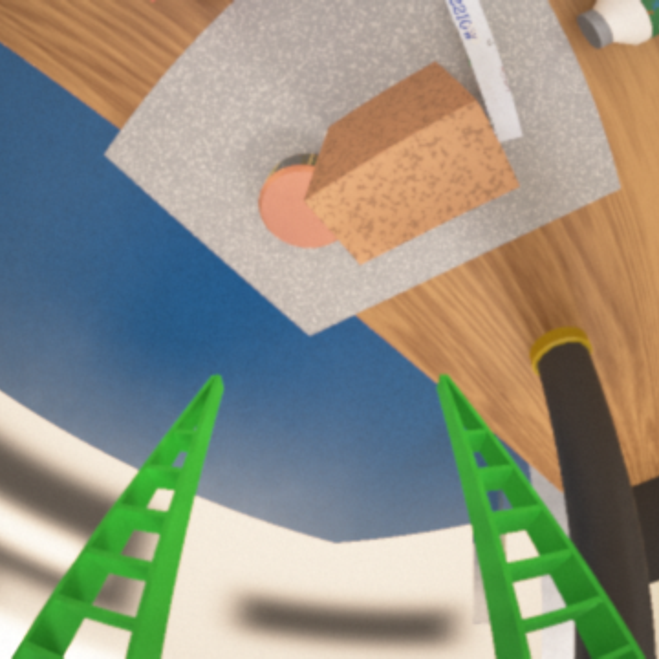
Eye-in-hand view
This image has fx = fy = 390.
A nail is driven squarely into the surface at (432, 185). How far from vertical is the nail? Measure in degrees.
0

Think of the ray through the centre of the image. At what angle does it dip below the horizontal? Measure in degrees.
42

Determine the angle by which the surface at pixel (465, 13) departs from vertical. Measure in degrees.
89

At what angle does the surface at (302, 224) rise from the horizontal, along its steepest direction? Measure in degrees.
0

